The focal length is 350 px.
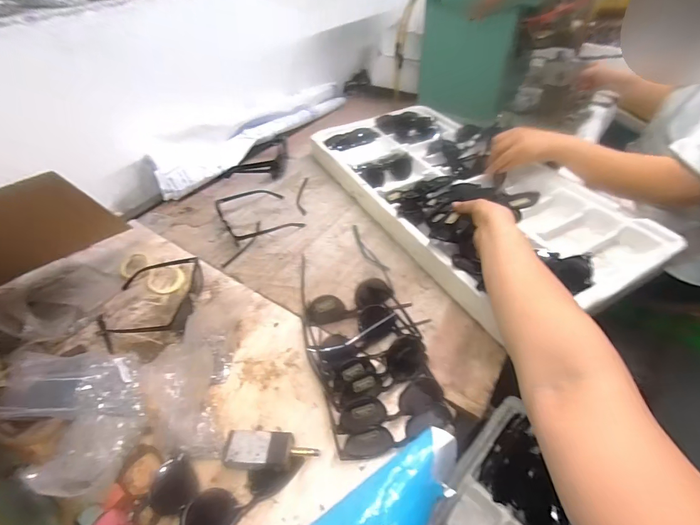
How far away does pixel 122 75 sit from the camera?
74.4cm

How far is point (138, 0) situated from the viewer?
68.4cm

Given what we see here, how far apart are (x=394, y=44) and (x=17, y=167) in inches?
38.59

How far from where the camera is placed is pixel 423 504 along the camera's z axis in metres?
0.349

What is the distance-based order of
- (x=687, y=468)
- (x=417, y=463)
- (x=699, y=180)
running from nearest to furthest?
(x=687, y=468) → (x=417, y=463) → (x=699, y=180)

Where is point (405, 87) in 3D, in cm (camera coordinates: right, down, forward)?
(17.5, -55.7, 111.0)

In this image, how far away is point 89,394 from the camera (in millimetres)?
462

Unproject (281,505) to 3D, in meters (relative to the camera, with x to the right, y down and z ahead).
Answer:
(-0.075, 0.265, 0.381)

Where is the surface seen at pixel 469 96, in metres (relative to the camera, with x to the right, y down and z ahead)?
(0.335, -0.466, 0.982)

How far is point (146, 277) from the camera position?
0.618m

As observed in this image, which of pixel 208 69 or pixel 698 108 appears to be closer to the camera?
pixel 698 108

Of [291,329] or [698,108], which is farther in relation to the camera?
[698,108]

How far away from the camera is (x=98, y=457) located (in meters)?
0.373

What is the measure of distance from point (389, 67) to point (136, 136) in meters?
0.757

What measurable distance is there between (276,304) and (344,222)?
0.237 meters

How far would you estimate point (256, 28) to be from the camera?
924mm

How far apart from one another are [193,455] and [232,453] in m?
0.054

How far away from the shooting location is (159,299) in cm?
58.6

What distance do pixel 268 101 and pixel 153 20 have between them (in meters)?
0.377

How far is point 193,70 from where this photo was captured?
2.831 ft

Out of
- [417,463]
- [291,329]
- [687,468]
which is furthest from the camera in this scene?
[291,329]

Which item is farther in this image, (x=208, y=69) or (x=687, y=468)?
(x=208, y=69)

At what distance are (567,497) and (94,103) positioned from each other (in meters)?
0.961
